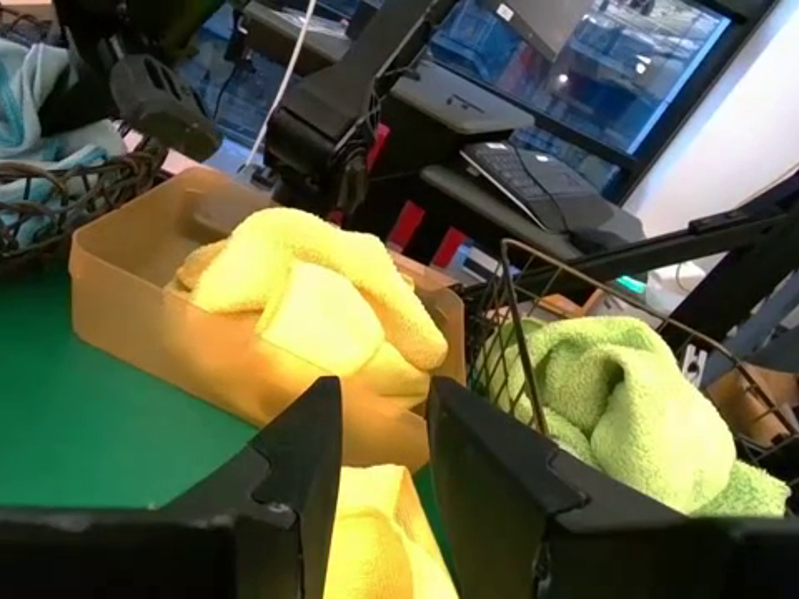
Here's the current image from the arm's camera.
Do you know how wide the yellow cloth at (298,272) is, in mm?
Something like 80 mm.
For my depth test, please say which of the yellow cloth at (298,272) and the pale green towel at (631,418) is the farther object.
the yellow cloth
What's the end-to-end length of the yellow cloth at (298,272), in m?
Roughly 0.158 m.
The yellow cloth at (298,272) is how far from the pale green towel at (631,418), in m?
Best guess: 0.192 m.
